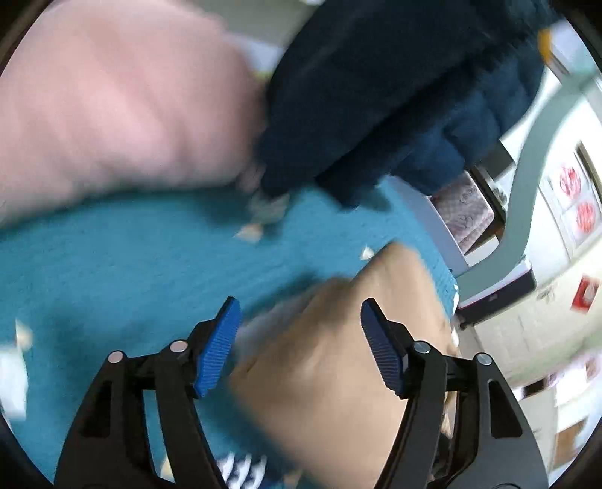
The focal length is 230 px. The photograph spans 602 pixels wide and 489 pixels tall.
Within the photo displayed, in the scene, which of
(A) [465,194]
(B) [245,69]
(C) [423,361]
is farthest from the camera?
(A) [465,194]

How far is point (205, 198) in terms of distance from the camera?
1.049 ft

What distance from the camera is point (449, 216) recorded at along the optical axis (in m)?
0.73

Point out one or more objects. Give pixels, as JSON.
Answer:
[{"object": "white cabinet", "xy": [527, 320]}, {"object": "pink padded garment", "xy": [113, 105]}]

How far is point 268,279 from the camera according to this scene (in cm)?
30.8

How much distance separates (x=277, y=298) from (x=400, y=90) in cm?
28.7

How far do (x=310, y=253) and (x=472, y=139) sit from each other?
46.2cm

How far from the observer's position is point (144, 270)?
8.72 inches

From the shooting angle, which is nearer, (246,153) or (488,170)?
(246,153)

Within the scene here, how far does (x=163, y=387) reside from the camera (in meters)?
0.05

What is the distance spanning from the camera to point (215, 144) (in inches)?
10.03

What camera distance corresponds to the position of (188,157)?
0.24 meters

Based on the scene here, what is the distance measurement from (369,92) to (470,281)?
711 millimetres

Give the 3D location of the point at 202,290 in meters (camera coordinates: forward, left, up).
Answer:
(0.252, 0.118, -0.050)

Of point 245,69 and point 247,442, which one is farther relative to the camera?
point 245,69

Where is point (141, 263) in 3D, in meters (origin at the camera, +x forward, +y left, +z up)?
(0.222, 0.187, -0.018)

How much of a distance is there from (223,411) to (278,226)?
280 mm

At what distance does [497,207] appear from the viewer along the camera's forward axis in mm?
1194
